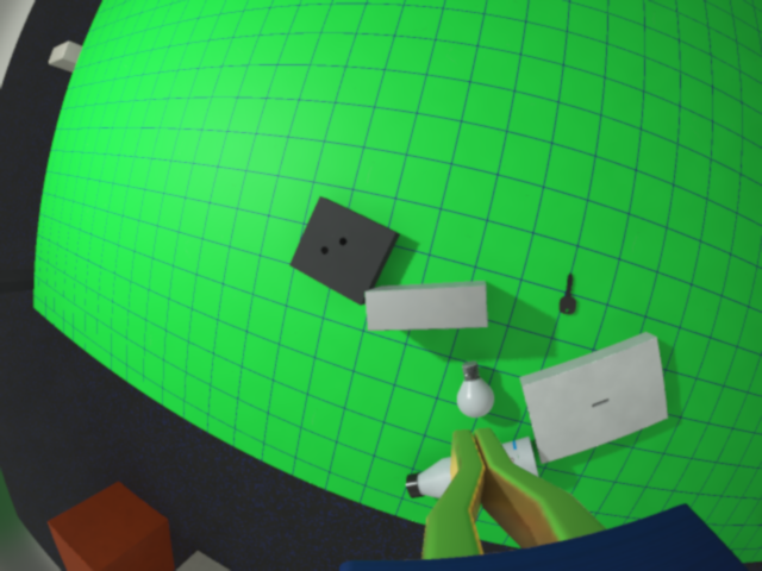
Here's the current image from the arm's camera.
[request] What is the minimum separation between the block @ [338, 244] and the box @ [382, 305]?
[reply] 0.7 cm.
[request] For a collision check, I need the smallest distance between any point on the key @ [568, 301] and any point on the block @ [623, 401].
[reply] 4.9 cm.
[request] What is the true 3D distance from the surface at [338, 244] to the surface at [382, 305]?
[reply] 9.2 cm.
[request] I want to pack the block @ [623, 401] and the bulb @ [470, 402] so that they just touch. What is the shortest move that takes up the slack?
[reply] 3.1 cm.
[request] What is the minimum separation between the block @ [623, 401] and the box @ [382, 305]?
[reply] 7.7 cm.
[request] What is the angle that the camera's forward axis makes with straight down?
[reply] 16°.
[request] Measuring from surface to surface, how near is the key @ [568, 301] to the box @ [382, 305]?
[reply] 7.7 cm.
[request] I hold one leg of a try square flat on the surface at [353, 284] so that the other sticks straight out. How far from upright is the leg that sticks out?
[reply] 0°.
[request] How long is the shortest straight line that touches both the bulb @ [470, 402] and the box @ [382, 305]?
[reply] 4.4 cm.
